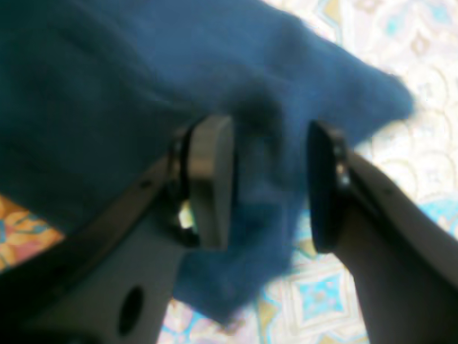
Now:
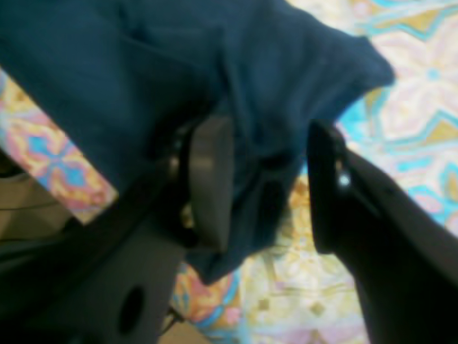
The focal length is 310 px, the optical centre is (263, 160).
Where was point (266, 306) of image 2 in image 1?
hidden
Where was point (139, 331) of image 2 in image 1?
on the gripper
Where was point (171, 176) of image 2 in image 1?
on the gripper
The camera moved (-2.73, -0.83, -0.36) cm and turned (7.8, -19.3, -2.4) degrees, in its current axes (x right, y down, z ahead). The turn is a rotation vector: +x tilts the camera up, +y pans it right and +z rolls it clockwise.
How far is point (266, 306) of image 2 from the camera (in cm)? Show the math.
Same point in image 1: hidden, so can't triangulate
Estimated depth ≈ 19.7 cm
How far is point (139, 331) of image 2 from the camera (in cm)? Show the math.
Same point in image 1: it moves with the camera, so can't triangulate
Estimated depth ≈ 7.5 cm
